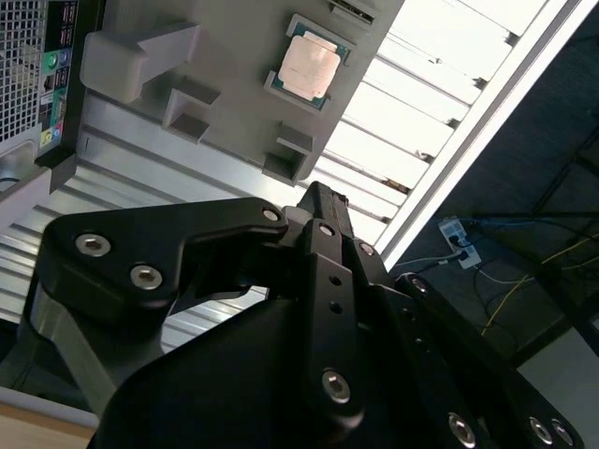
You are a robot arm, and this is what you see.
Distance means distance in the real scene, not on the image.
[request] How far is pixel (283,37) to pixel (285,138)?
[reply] 8.3 cm
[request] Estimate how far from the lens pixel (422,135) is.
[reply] 35.5 cm
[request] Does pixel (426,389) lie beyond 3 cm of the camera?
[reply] Yep
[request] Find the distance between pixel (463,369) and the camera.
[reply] 9.6 cm
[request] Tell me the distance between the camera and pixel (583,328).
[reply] 118.3 cm
